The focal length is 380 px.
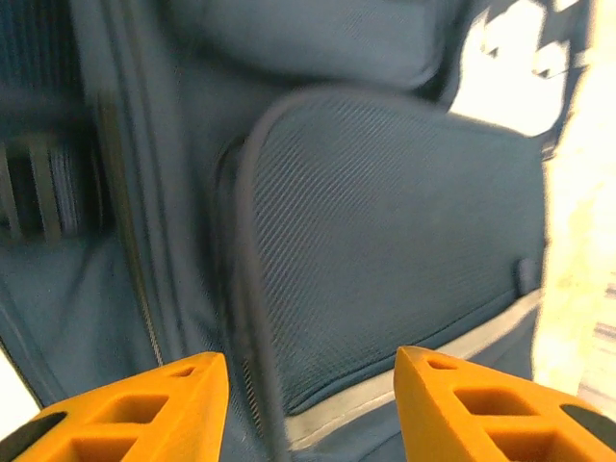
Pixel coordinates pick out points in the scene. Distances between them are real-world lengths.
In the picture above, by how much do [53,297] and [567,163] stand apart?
0.507m

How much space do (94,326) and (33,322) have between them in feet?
0.074

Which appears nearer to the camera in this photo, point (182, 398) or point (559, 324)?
point (182, 398)

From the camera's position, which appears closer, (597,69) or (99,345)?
(99,345)

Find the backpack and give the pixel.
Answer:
(404, 221)

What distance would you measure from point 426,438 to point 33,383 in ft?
0.539

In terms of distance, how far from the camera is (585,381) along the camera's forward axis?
0.674 meters

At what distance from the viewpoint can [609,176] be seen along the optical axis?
52.2 centimetres

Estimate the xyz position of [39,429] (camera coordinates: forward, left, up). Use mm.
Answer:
(60, 43, -32)

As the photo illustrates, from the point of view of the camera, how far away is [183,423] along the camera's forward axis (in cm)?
6.5

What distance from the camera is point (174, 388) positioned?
2.85 inches

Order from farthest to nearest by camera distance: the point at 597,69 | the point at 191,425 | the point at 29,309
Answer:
the point at 597,69 > the point at 29,309 > the point at 191,425

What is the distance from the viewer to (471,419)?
0.196 ft

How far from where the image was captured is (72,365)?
16.3 cm

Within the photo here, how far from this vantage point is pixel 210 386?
0.264ft

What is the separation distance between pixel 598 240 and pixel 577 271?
7.2cm

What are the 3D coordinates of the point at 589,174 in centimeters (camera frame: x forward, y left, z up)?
(47.9, -36.6, 7.2)

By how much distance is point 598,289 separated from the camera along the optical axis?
1.929 ft
